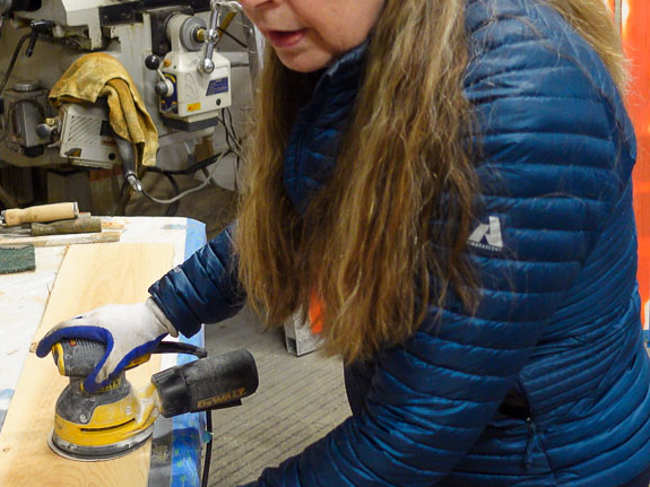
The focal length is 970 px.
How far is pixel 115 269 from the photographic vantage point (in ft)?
5.12

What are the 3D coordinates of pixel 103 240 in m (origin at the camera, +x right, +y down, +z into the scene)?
(-0.38, -0.01, 1.67)

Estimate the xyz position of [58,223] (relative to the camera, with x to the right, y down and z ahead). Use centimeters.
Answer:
(-47, -4, 171)

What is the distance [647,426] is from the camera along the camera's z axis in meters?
1.00

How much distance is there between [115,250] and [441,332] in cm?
94

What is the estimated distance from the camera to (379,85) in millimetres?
814

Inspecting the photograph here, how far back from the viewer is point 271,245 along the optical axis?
1.01 metres

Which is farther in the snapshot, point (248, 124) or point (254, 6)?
point (248, 124)

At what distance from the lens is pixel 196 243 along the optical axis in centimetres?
168

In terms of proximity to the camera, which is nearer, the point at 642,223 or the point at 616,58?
the point at 616,58

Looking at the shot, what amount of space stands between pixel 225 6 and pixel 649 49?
3.80ft

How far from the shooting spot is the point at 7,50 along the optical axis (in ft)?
8.74

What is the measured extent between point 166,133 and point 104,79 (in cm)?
33

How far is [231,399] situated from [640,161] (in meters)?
1.80

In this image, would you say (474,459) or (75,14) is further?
(75,14)

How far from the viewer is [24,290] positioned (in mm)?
1491

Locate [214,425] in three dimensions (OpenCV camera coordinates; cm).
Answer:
(-28, 46, 246)

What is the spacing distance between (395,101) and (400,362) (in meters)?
0.22

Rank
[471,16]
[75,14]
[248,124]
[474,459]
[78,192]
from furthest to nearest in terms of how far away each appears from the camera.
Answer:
[78,192]
[75,14]
[248,124]
[474,459]
[471,16]

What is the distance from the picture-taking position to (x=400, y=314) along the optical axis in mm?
815

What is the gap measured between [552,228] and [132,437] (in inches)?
22.7

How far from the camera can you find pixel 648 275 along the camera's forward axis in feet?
9.08

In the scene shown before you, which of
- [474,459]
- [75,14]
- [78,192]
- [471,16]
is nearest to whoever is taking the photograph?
[471,16]
